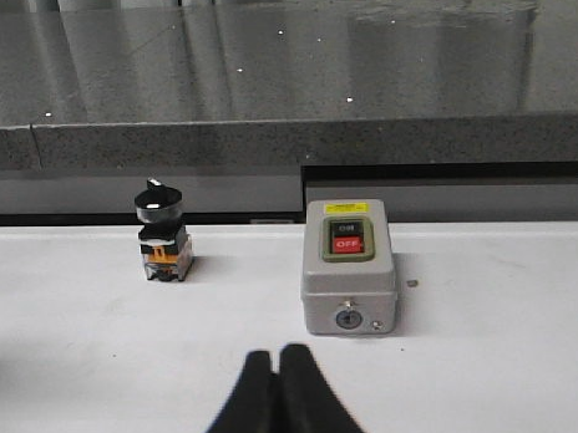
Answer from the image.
- the surface at column 33, row 416 distance from viewpoint: 34.4 cm
- the surface at column 498, row 421 observed depth: 32.4 cm
- the surface at column 62, row 254 depth value: 50.5 cm
- camera-to-surface at column 396, row 223 distance: 52.3 cm
- depth of the surface at column 21, row 305: 44.4 cm
- depth reading for the surface at column 419, row 353: 37.3 cm
